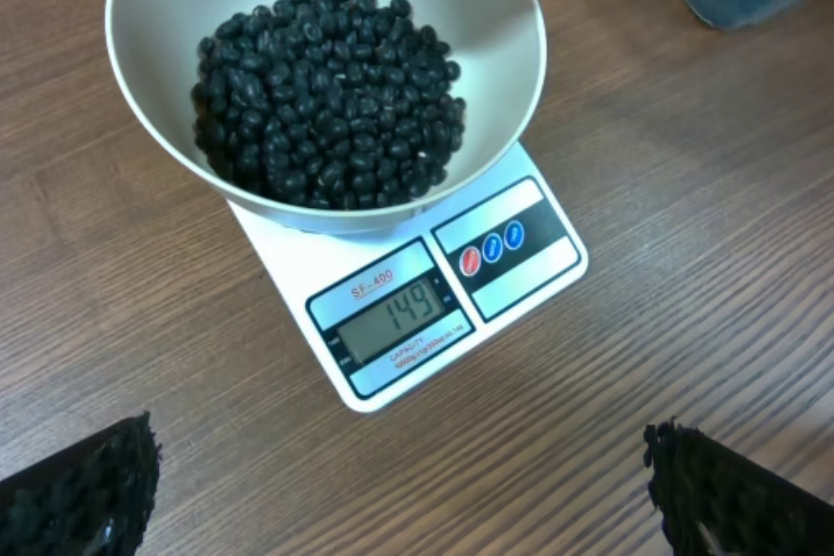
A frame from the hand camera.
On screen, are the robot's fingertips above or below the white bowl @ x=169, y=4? Below
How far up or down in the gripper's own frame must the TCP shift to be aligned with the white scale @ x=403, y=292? Down 0.06 meters
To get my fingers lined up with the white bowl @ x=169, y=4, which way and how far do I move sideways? Left 0.11 meters
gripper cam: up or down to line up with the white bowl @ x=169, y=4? Up
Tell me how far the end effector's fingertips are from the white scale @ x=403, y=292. 0.17 meters
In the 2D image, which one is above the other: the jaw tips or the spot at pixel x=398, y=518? The jaw tips
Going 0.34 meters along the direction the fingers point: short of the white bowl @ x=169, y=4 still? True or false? False
